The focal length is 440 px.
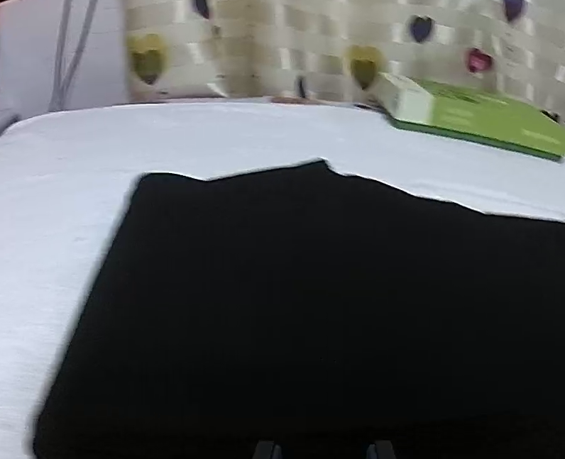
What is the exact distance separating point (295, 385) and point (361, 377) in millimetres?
26

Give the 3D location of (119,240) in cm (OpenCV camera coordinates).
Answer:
(-8.8, 0.3, 22.6)

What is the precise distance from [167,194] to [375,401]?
18.1 cm

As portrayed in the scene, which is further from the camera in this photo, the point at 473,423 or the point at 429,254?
the point at 429,254

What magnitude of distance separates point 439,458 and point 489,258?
14.4cm

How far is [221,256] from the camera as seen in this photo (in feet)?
0.732

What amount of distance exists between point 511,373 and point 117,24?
2.251 feet

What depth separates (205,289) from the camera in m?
0.200

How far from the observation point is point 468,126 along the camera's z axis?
0.479 m

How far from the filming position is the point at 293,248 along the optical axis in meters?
0.231

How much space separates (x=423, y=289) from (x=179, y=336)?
11.9cm

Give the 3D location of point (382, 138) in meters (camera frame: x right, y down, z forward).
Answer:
(0.103, -0.099, 0.450)

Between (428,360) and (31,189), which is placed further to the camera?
(31,189)

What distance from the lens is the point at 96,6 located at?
576mm

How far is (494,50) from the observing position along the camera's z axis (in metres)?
0.613

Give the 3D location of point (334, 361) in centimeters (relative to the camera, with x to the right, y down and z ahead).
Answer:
(2.1, 5.2, 16.6)

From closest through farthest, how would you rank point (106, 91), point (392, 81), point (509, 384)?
point (509, 384) < point (392, 81) < point (106, 91)

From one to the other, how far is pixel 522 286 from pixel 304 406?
5.88 inches

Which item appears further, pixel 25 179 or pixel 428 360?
pixel 25 179

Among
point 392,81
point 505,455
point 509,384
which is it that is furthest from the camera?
point 392,81

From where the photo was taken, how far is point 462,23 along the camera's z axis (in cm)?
58.5

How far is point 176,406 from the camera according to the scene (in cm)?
14.4

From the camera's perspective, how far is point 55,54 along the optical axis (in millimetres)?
602
